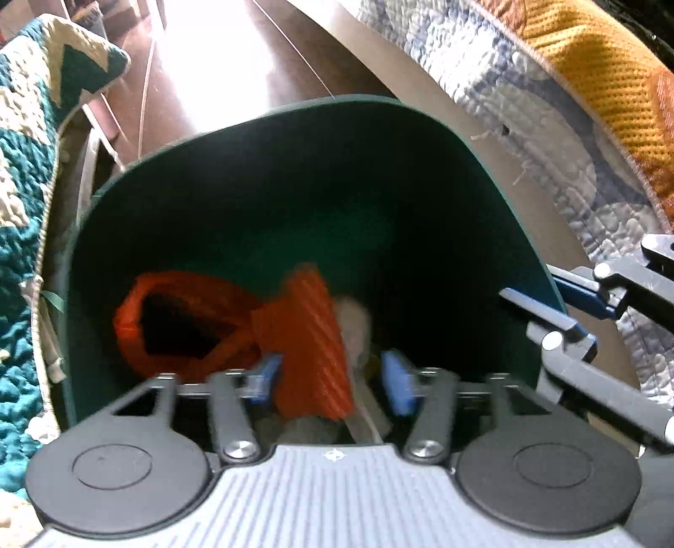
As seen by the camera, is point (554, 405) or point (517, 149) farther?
point (517, 149)

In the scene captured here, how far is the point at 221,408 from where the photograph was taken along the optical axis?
75 millimetres

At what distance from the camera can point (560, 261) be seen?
0.674ft

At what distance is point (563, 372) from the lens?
0.254 ft

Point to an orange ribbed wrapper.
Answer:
[308,337]

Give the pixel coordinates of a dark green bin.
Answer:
(295, 177)

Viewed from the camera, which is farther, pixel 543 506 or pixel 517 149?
pixel 517 149

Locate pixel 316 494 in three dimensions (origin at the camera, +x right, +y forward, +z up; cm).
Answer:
(-0.3, 4.7, -3.8)

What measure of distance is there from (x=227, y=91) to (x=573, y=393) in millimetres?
767

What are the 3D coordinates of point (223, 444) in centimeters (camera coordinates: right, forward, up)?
(-2.5, 6.0, -3.6)

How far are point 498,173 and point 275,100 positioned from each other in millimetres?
521

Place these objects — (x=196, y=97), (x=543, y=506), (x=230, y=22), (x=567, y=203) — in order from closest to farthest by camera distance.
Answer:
(x=543, y=506) → (x=567, y=203) → (x=196, y=97) → (x=230, y=22)

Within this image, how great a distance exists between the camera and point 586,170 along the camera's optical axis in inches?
6.13

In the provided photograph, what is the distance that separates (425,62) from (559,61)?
157 millimetres

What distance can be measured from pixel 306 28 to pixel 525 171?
34.29 inches

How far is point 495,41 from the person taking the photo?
0.17 m

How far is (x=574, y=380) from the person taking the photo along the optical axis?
0.07 metres

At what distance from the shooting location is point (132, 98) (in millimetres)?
594

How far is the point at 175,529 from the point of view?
0.111 ft
